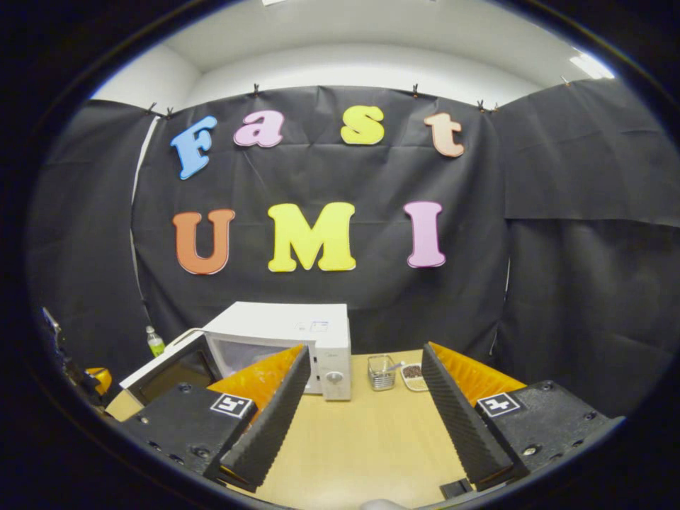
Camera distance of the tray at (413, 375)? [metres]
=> Roughly 0.651 m from the viewpoint.
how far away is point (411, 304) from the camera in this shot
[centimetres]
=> Maybe 94.2 cm.
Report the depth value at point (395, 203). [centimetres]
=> Depth: 90.8 cm.
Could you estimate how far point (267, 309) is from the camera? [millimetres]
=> Estimated at 743 mm.
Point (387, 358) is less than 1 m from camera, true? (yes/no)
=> Yes
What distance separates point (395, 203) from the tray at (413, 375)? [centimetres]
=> My estimate is 76.0 cm.
